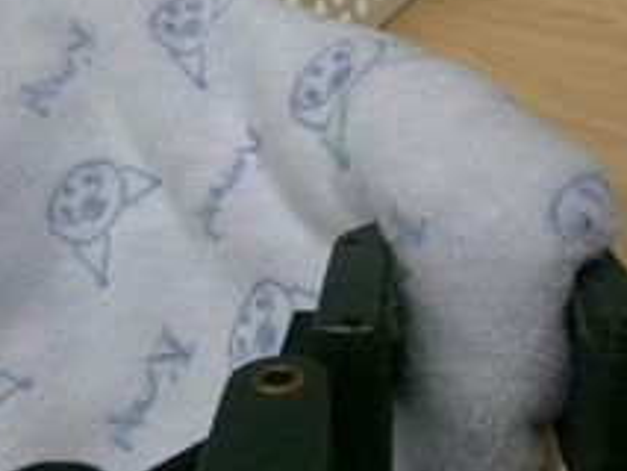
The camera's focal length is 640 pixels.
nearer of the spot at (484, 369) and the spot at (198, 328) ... The spot at (484, 369).
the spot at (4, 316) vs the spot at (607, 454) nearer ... The spot at (607, 454).
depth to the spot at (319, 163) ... 4.1 inches.
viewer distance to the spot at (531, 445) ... 3.3 inches.
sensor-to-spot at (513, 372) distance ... 3.2 inches.
